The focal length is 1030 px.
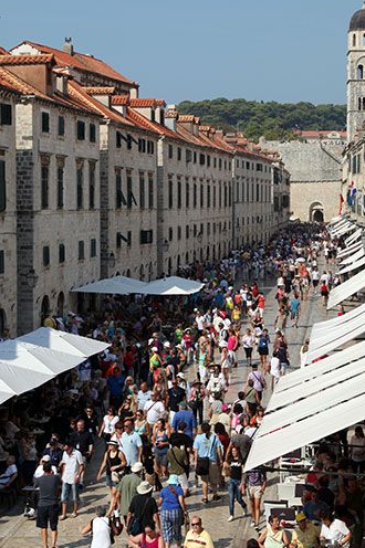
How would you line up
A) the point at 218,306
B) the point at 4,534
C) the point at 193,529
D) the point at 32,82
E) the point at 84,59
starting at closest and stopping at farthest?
the point at 193,529 → the point at 4,534 → the point at 32,82 → the point at 218,306 → the point at 84,59

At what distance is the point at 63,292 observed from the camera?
125ft

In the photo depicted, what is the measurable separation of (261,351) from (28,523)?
14.7 meters

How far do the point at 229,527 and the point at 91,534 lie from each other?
2.23 meters

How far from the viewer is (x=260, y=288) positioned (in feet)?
188

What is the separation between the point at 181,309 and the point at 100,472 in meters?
22.6

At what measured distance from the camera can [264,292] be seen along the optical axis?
5536 cm

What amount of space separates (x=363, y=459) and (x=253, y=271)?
44.9m

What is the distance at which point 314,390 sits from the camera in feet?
51.0

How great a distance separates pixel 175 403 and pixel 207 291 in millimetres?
24555

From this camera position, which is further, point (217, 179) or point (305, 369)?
point (217, 179)

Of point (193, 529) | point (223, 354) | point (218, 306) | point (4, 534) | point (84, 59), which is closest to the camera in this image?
point (193, 529)

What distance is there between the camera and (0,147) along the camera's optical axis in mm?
31524

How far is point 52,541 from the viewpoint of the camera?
15457mm

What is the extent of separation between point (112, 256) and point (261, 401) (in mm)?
20538

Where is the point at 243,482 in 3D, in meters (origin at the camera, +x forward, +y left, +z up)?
(18.03, -1.07, -3.64)

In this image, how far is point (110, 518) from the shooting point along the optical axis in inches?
582

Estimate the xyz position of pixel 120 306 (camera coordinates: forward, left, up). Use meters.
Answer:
(40.08, 2.44, -1.27)

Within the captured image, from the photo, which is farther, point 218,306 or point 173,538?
point 218,306

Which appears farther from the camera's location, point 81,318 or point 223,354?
point 81,318

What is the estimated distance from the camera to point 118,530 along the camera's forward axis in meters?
15.2

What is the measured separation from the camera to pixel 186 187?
6417 cm

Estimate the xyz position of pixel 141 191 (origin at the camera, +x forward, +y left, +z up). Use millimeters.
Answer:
(51651, 2093, 4158)
